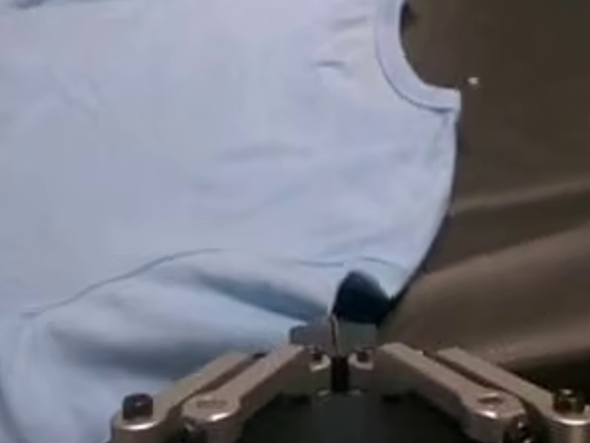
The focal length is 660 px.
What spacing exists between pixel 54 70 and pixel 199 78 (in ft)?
0.366

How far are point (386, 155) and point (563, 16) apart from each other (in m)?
0.192

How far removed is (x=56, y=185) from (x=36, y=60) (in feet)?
0.500

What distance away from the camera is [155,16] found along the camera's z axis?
0.494 metres

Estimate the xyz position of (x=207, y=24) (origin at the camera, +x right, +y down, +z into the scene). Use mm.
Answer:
(-64, -145, 472)

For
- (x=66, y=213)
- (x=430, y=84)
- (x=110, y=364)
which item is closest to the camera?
(x=110, y=364)

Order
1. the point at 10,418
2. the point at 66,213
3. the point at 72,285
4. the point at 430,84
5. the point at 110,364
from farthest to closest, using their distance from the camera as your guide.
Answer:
the point at 430,84
the point at 66,213
the point at 72,285
the point at 110,364
the point at 10,418

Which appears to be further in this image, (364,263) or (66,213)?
(66,213)

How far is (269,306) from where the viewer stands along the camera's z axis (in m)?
0.270

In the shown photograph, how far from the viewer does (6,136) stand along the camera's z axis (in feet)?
1.325

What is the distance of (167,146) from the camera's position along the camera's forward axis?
14.80 inches

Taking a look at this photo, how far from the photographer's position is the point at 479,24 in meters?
0.438

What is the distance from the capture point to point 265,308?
27.0 cm

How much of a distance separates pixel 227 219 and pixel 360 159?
7.7cm

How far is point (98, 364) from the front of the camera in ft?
0.881

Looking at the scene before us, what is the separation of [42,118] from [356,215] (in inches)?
8.78

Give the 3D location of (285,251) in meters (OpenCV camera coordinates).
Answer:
(-0.004, 0.013, 0.305)

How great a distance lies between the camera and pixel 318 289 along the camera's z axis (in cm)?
26.8

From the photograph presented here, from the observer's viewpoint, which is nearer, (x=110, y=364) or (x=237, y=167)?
(x=110, y=364)

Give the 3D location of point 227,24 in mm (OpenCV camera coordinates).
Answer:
(-49, -143, 468)

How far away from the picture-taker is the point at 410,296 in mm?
286

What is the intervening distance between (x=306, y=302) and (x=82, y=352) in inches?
3.60

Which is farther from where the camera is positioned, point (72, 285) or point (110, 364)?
point (72, 285)
